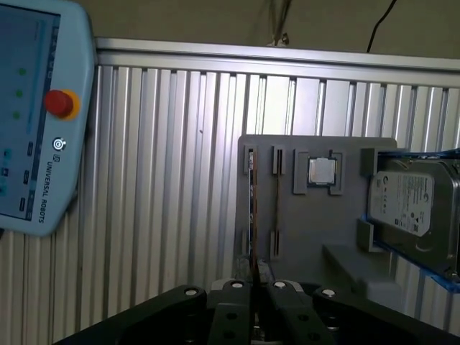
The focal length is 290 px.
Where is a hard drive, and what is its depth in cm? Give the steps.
Pixel: (414, 190)
Opposite edges: (414, 156), (414, 262)
Apparent span = 262 - 156 = 106 px
Real span ≈ 10.3 cm
Depth = focal length × real span / apparent span = 290 × 10.3 / 106 = 28.2 cm
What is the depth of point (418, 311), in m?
0.38
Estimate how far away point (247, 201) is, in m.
0.38
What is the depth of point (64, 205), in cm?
35.8
